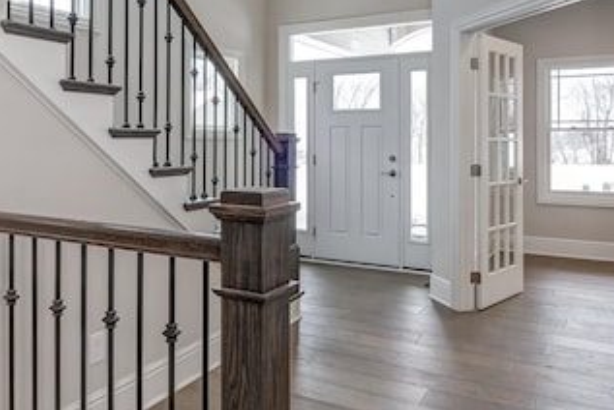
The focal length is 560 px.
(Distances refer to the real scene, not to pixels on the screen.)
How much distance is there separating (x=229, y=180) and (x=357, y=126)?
52.7 inches

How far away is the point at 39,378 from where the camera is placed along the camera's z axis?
7.05 ft

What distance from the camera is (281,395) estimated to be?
126 centimetres

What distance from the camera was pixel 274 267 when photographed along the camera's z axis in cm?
118

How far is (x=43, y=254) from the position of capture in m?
2.10

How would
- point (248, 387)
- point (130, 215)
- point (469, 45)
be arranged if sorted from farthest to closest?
point (469, 45) → point (130, 215) → point (248, 387)

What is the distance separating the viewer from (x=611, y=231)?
18.1 ft

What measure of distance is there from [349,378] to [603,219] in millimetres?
3847

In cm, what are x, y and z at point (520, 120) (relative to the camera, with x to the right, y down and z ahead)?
(164, -66, 429)

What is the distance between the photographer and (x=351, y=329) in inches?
142

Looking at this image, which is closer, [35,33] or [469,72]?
[35,33]

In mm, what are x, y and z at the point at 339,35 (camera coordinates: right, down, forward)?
(322, -1657, 5323)

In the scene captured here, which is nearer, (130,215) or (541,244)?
(130,215)

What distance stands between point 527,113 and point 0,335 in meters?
5.30

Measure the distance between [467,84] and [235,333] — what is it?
304cm

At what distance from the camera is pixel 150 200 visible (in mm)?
2583

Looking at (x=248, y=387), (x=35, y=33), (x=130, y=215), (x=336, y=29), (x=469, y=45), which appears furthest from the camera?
(x=336, y=29)

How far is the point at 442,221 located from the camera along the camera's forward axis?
4.07 metres

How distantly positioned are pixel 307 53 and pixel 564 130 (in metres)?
2.74

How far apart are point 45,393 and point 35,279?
63 cm

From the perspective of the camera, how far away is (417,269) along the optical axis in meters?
5.12

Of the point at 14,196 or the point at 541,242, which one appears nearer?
the point at 14,196

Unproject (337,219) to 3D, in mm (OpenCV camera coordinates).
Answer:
(300, 119, 5460)
